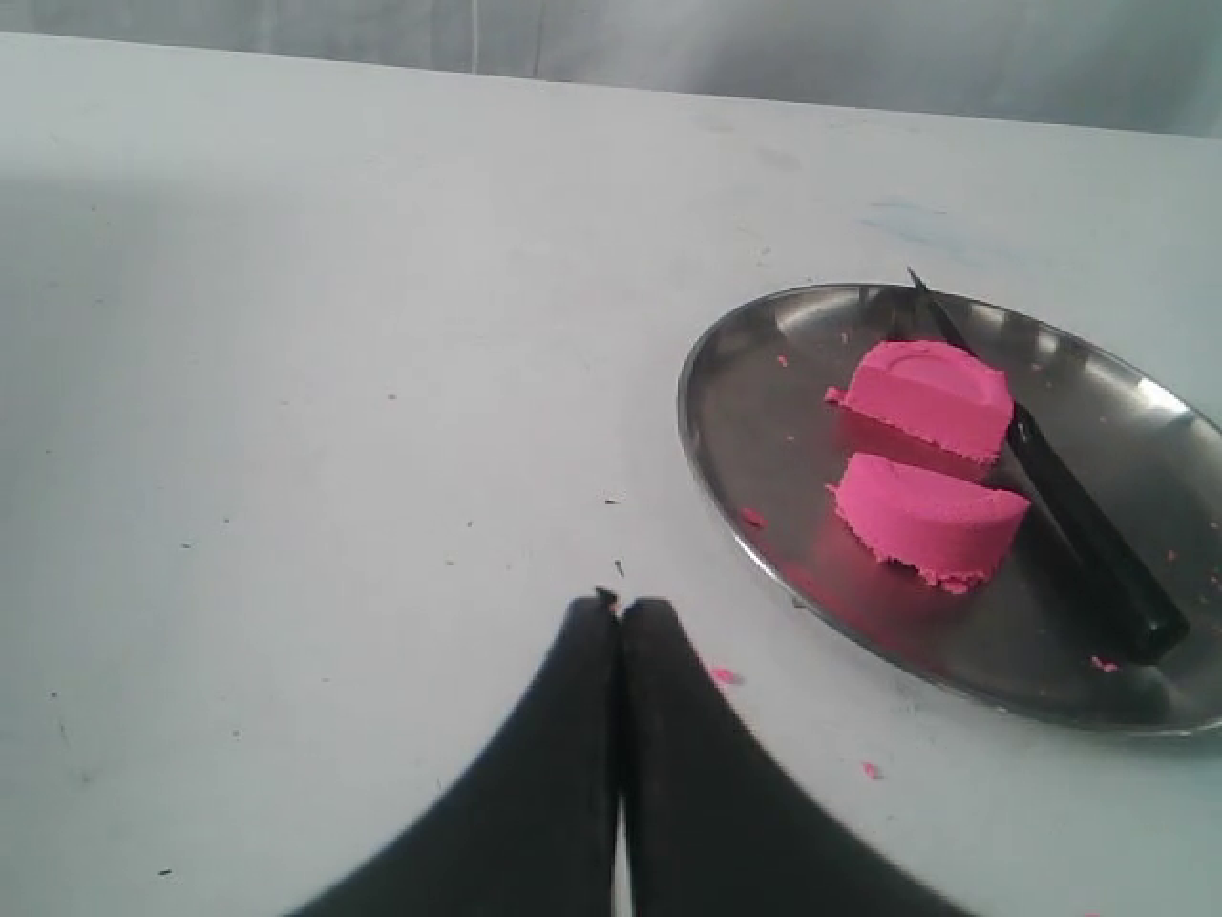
To fit around the chunks seen at x=928, y=398, the fingers should spread 4.6 centimetres.
Judging by eye, the chunks seen at x=928, y=398 are 40.6 centimetres from the camera.
